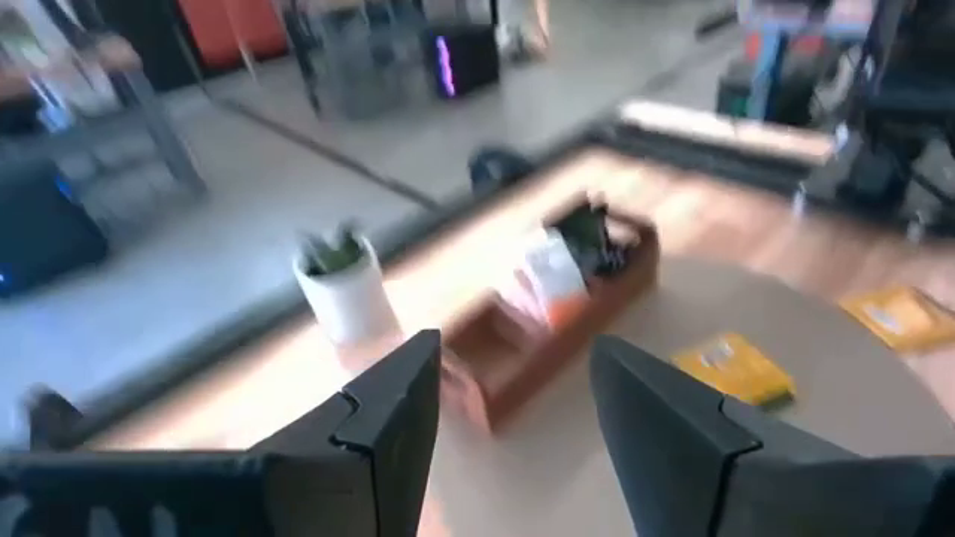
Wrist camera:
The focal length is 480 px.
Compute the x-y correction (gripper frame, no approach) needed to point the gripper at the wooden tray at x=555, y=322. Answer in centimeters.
The alignment correction needed for the wooden tray at x=555, y=322 in the tool frame is 5.2 cm right and 12.3 cm down.

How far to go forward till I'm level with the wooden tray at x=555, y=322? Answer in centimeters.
Counting only the direction the gripper points, the wooden tray at x=555, y=322 is ahead of the jaw tips by 27.3 cm.

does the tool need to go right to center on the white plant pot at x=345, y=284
no

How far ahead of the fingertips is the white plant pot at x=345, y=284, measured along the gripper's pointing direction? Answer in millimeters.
Depth-wise, along the approach, the white plant pot at x=345, y=284 lies in front of the fingers by 325 mm.

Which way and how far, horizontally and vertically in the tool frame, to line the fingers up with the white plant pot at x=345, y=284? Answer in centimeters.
To center the white plant pot at x=345, y=284 on the tool axis, the gripper moves 13.9 cm left and 10.9 cm down.

